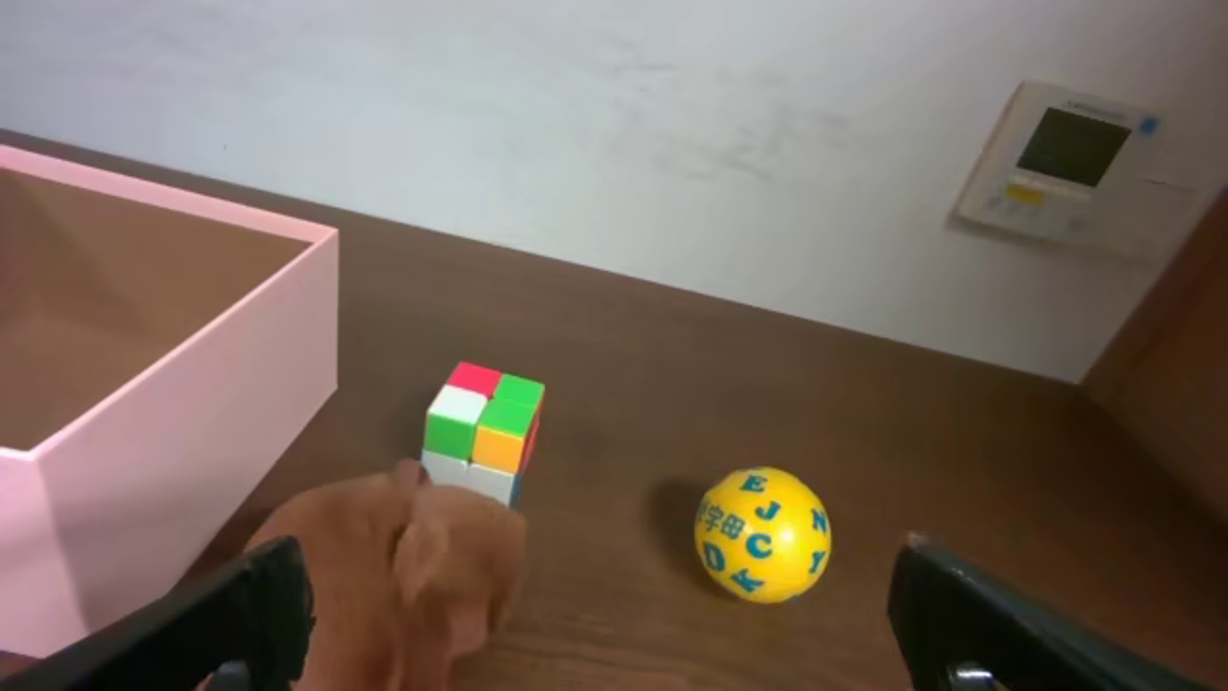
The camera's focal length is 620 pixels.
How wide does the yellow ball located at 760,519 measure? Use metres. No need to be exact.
approx. 0.06 metres
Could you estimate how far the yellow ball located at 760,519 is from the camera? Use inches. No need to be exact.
approx. 11 inches
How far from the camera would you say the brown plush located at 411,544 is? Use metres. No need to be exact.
approx. 0.21 metres
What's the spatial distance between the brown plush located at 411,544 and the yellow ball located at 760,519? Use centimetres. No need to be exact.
approx. 15 centimetres
